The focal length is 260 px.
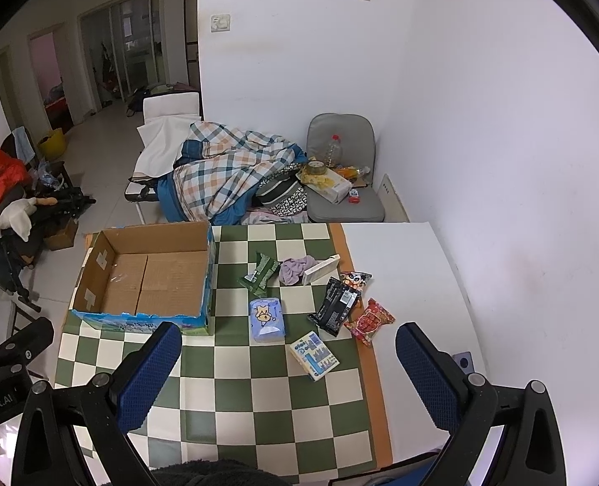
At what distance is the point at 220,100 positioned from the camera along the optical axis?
3.819ft

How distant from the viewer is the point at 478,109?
57.6cm

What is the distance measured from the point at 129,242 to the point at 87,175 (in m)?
2.448

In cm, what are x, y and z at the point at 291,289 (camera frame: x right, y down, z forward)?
(-2.0, 11.6, 64.1)

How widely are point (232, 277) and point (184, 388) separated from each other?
1.001 ft

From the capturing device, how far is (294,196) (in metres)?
1.300

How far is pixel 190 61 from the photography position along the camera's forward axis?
2923mm

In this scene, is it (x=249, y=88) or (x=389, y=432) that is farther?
(x=249, y=88)

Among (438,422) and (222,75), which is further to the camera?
(222,75)

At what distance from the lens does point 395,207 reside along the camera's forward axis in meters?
1.196

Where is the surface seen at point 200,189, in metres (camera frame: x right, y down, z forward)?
(-0.476, -0.263, 1.164)

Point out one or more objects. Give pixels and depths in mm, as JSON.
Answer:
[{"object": "small blue-and-white box", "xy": [318, 357], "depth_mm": 493}, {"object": "blue tissue pack", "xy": [267, 319], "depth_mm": 552}, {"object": "black snack bag", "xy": [335, 305], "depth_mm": 591}, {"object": "empty cardboard box", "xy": [149, 276], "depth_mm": 605}, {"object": "red snack bag", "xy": [370, 321], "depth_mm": 574}, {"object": "grey chair", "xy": [345, 205], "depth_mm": 1295}]

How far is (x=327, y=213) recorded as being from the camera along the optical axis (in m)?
1.253

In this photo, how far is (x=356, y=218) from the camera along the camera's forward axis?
49.64 inches

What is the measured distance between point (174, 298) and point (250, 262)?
0.735ft

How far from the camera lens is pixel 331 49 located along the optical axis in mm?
976

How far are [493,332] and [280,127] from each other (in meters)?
1.351

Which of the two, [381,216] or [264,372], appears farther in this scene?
[381,216]
